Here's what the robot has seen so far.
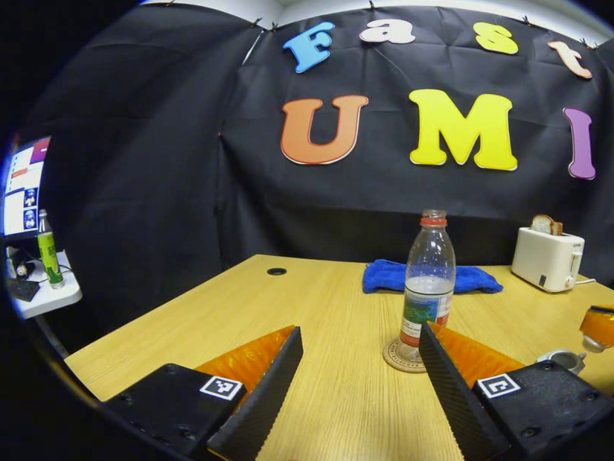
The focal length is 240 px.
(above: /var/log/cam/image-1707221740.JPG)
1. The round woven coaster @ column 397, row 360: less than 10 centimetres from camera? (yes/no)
no
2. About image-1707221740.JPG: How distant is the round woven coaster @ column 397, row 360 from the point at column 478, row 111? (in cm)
About 75.0 centimetres apart.
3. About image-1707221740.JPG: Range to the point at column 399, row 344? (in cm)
Looks like 25.2 centimetres.
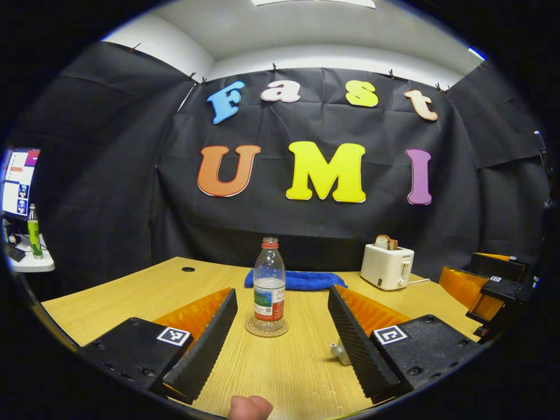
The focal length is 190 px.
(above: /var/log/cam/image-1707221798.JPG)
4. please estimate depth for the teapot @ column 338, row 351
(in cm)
The camera is 20.9 centimetres from the teapot @ column 338, row 351.
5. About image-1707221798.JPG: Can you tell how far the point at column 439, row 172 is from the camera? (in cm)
Looks like 65.8 centimetres.
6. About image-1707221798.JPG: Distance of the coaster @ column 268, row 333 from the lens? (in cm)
I'd say 27.6 centimetres.
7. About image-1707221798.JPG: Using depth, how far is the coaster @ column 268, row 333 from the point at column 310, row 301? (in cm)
~18.7 centimetres
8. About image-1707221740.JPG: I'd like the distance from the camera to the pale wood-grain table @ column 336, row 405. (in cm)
About 17.5 centimetres.
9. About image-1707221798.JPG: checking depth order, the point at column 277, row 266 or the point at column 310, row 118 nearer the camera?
The closer one is the point at column 277, row 266.
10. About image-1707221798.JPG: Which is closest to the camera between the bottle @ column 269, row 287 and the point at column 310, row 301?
The bottle @ column 269, row 287 is in front.
